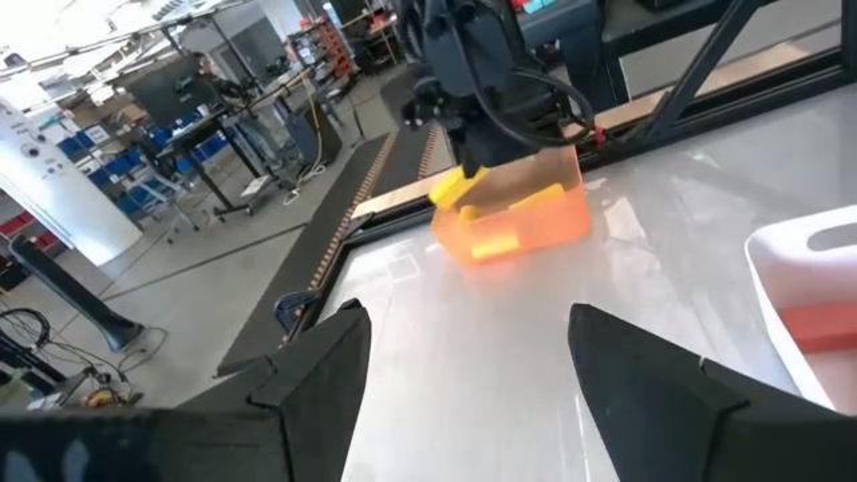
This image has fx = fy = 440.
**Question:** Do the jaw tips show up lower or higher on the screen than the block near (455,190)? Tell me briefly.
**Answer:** The jaw tips are lower in the photo.

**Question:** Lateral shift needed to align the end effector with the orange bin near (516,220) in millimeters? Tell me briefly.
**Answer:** 84mm to the right, more or less.

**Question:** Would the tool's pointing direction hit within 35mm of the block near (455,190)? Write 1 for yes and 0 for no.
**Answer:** 0

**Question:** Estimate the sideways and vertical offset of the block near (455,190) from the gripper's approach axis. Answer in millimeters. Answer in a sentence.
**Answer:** You'd move 17mm to the right and 64mm down.

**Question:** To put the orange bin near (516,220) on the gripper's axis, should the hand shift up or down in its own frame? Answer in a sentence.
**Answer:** Go down.

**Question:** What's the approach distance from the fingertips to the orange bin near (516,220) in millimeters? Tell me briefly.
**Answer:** Estimated 378mm.

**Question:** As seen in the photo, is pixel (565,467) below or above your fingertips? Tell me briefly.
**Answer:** In the photo, pixel (565,467) is below the fingertips.

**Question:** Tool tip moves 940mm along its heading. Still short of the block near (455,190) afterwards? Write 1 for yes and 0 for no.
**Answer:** 0

